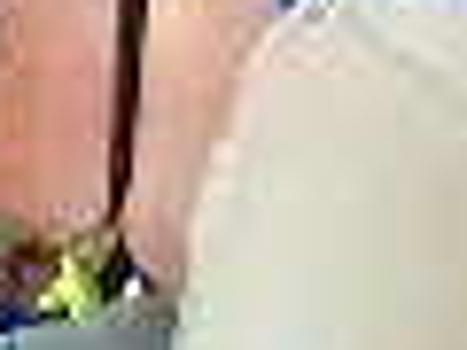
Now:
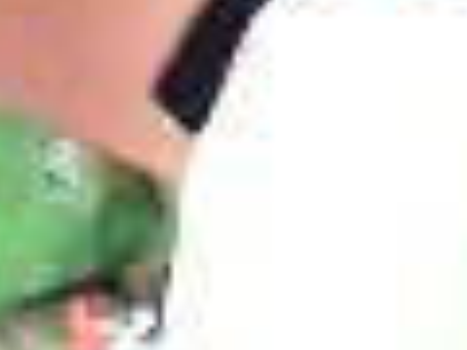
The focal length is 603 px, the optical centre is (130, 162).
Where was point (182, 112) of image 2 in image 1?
out of view
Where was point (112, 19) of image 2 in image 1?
out of view
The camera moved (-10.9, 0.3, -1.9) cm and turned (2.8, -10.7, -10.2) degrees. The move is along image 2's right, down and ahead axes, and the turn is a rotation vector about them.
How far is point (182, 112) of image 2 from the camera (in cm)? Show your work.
In image 1: out of view, so can't triangulate
Depth by eye: about 48.0 cm
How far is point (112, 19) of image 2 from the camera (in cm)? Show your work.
In image 1: out of view, so can't triangulate
Depth by eye: about 53.7 cm
